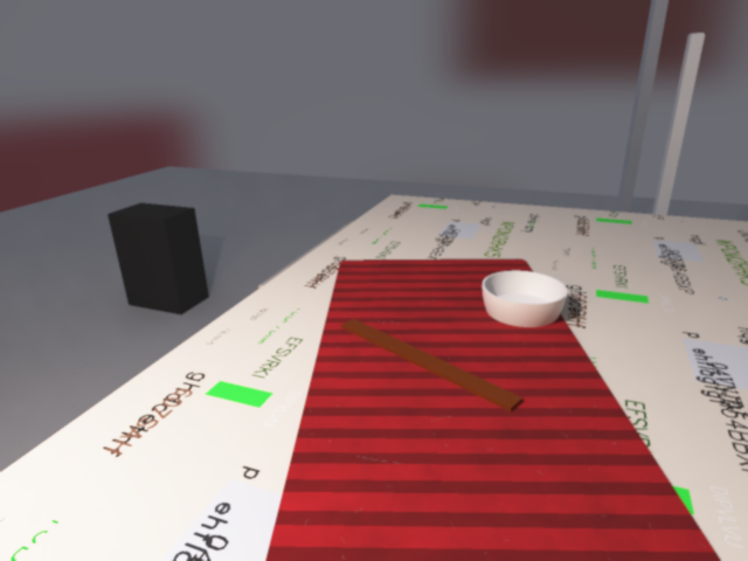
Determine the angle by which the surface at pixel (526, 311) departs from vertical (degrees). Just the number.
8
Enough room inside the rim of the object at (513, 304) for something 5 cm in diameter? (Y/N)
Y
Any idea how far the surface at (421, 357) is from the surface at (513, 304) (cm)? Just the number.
14
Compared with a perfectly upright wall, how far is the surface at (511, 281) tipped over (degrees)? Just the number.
10
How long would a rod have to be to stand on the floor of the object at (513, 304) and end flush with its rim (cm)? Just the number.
3
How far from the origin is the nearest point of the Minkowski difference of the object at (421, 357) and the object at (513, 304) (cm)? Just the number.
12
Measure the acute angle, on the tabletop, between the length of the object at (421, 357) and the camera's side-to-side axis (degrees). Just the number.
45
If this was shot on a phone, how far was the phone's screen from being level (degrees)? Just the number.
67
